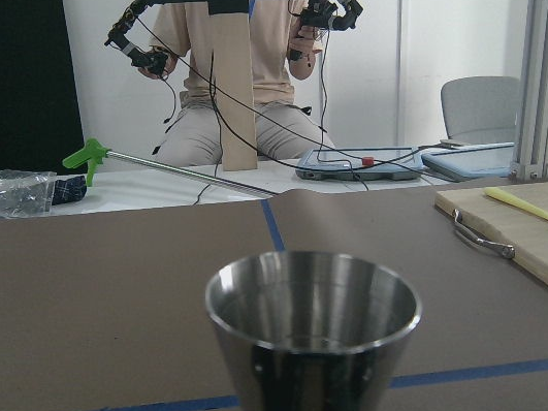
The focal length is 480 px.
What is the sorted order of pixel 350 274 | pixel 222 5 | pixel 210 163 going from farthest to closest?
pixel 210 163
pixel 222 5
pixel 350 274

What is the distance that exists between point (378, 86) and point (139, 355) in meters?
2.506

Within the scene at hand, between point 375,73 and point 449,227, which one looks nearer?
point 449,227

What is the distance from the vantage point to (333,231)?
547 mm

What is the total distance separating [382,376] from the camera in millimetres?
189

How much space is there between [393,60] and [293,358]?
265.0cm

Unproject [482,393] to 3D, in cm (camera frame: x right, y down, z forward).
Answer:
(12.4, 11.3, 29.2)

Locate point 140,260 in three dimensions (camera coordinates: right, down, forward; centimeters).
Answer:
(-13.9, 5.8, 49.9)

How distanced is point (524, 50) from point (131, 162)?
2.713 ft

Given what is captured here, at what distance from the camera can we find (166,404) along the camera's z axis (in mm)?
295

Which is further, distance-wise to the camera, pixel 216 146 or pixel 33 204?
pixel 216 146

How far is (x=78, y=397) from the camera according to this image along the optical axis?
0.997 ft

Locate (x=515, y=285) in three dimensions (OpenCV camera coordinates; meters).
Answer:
(0.205, 0.068, 0.413)

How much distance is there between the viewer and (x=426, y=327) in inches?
14.17

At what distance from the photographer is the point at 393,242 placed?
514mm

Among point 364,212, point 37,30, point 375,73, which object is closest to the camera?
point 364,212

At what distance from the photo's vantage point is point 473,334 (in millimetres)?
350

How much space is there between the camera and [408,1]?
2512 millimetres

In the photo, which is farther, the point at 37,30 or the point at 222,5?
the point at 37,30

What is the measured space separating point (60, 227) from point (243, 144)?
70.0 centimetres

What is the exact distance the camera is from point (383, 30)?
2.543 m

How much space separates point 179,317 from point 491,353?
0.760 ft

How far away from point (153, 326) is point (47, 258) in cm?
20.8
